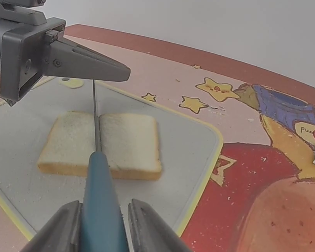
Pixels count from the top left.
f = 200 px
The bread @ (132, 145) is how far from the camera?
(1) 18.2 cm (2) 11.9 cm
1
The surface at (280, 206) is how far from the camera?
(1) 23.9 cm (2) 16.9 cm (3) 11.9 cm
2
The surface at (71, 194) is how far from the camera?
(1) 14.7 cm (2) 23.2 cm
1
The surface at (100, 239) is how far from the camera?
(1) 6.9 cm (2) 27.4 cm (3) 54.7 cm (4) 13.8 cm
1
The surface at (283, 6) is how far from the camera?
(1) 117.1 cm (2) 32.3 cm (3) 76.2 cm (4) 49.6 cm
2
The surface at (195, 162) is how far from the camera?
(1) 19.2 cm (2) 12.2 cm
1
